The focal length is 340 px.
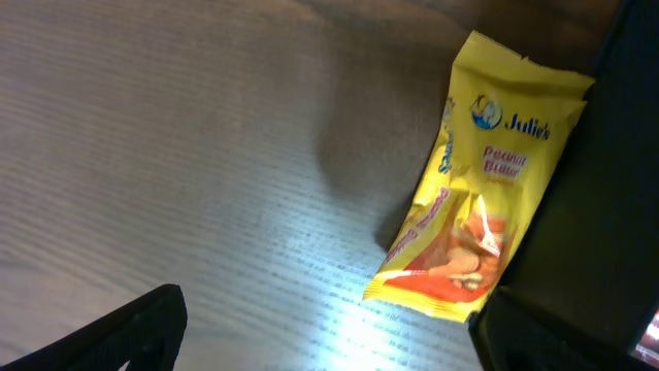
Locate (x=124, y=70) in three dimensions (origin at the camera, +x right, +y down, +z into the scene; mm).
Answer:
(-112, -63, 183)

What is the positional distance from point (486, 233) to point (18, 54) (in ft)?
0.876

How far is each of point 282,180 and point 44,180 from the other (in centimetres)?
15.1

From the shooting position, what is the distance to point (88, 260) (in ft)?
0.684

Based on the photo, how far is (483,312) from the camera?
0.562 feet

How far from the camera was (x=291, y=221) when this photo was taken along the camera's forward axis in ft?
0.596

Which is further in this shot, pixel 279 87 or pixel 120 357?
pixel 279 87

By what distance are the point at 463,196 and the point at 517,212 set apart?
23 millimetres

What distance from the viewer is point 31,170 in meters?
0.204

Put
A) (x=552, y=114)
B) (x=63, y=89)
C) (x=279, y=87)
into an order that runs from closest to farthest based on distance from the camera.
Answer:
(x=552, y=114), (x=279, y=87), (x=63, y=89)

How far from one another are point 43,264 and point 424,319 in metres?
0.239

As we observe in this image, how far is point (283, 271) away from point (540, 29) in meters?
0.173

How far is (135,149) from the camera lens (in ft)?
0.623

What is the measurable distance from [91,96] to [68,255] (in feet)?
0.333

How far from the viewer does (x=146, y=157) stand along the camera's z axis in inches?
7.46

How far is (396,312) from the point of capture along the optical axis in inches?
7.11

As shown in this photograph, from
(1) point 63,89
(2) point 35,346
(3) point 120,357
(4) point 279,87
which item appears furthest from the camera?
(2) point 35,346

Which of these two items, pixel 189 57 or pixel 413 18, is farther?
pixel 189 57

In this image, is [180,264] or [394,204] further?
[180,264]

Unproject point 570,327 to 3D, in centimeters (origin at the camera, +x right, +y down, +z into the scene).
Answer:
(5.0, 3.0, 6.9)

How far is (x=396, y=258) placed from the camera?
0.483 feet

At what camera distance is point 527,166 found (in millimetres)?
138

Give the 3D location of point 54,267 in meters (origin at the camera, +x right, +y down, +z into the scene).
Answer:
(-0.177, 0.053, 0.214)
